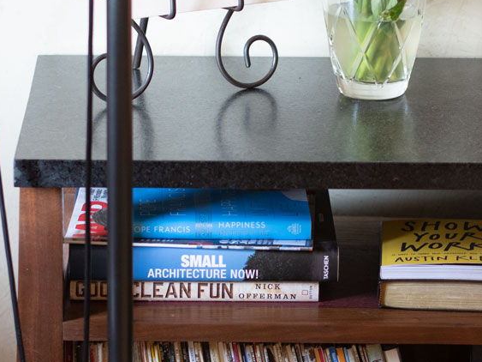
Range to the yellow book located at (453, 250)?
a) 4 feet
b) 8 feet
b
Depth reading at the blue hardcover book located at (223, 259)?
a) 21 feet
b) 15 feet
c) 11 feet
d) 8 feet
d
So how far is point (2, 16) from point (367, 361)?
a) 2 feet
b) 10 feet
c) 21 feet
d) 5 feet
a
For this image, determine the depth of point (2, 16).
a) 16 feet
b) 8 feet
b
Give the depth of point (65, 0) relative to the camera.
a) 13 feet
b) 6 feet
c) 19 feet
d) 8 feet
d
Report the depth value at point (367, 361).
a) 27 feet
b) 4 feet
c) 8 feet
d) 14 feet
c
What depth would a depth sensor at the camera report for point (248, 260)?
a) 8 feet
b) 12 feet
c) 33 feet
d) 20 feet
a
